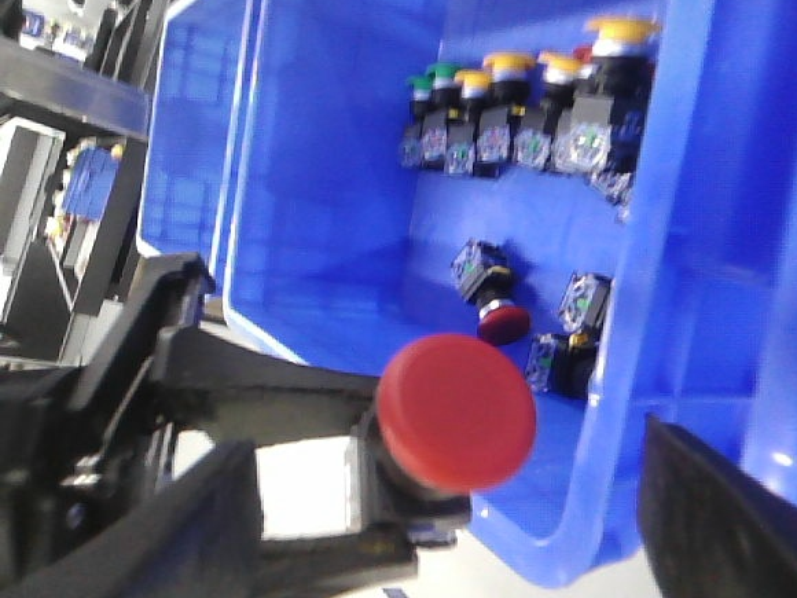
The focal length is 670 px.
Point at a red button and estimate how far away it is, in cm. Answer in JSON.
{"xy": [454, 402], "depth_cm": 16.0}
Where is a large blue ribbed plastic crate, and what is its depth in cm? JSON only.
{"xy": [739, 333], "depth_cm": 23.5}
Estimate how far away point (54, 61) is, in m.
0.891
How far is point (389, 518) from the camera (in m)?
0.181
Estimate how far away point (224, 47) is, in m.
0.933
